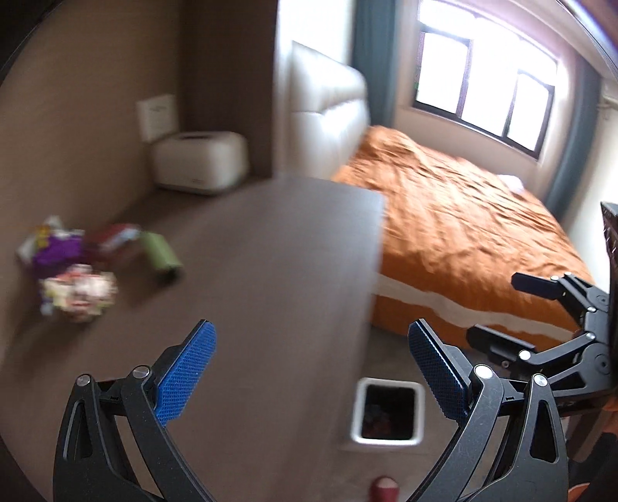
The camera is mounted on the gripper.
Tell me by how much the brown bedside table at x=270, y=251 is farther from the camera than the green tube at x=160, y=253.
A. 1.1 inches
B. 2.0 inches
B
Tell me by how much the white bin at x=388, y=411 is farther from the camera than the white box at x=201, y=160.
A. 15.0 inches
B. 63.6 inches
C. 24.3 inches
D. 39.3 inches
A
Tell me by how much the orange cover at x=463, y=231 is farther from the camera than the red packet at x=115, y=238.
A. 37.1 inches
B. 23.9 inches
B
